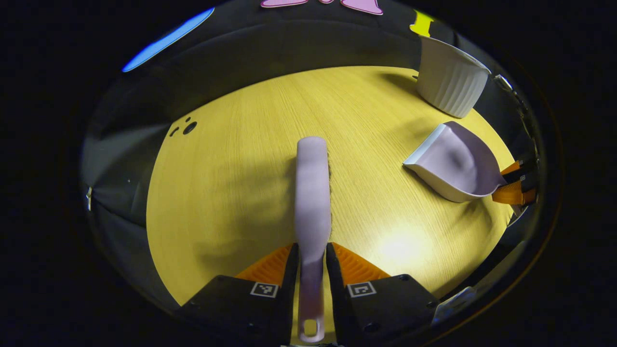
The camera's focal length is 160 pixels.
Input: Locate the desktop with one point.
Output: (x=231, y=193)
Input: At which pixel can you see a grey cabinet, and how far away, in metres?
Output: no grey cabinet in this image
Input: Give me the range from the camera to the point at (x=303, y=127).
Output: 0.241 m
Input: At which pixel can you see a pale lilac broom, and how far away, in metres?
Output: (x=313, y=193), 0.137 m
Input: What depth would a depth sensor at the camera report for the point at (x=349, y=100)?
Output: 0.266 m
